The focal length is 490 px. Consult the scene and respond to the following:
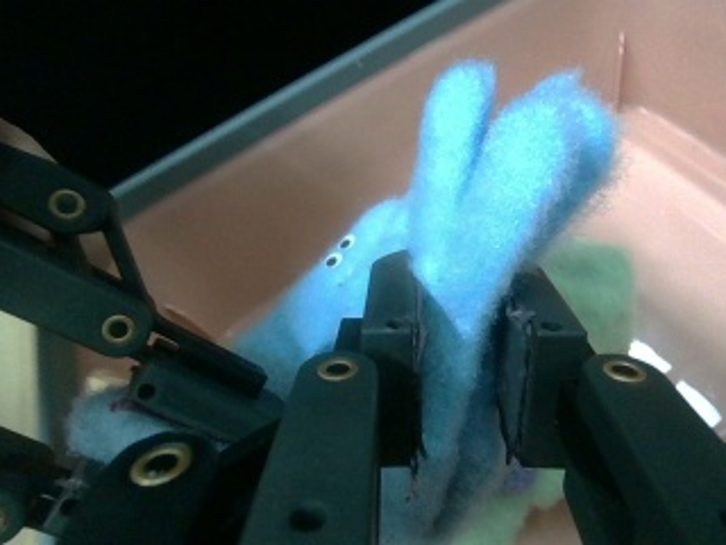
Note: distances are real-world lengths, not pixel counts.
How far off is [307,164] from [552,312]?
0.148 meters

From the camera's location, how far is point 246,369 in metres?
0.090

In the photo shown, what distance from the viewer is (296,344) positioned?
0.108 metres

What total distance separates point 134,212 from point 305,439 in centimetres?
16.1

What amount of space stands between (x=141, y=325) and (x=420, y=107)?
16.1 cm

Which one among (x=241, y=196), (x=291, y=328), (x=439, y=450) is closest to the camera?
(x=439, y=450)

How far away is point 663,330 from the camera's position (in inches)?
6.96

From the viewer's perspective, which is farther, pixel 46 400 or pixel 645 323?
pixel 645 323

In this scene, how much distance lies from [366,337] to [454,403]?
2.2 cm

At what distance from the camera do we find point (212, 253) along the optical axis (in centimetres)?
21.5

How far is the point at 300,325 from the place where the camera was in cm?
11.1

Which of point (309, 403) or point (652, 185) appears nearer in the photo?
point (309, 403)

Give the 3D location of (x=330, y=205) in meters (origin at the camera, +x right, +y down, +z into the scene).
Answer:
(-0.014, -0.030, 0.222)

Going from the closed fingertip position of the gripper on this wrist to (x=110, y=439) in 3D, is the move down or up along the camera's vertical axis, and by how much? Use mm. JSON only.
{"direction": "down", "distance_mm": 18}

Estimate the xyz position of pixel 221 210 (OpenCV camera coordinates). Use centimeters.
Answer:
(-5.7, -2.5, 20.4)

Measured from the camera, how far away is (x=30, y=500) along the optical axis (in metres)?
0.093

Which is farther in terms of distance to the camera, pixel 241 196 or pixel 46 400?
pixel 241 196

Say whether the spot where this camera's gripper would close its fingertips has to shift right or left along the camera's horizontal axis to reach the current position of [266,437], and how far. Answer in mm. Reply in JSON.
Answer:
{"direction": "left", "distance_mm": 31}

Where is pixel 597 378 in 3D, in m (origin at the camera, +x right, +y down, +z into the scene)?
(0.033, 0.015, 0.066)

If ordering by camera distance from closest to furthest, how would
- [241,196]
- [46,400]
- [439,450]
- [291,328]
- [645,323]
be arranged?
[439,450], [291,328], [46,400], [645,323], [241,196]

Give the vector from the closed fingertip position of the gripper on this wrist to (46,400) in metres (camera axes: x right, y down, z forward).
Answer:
(-0.105, 0.027, 0.031)

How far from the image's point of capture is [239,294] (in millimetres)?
233

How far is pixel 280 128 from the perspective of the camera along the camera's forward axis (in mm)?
193

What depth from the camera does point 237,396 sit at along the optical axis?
0.289 ft

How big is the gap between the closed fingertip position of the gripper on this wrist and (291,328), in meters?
0.034

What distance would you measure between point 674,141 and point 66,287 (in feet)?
0.796

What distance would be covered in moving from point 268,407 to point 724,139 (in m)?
0.219
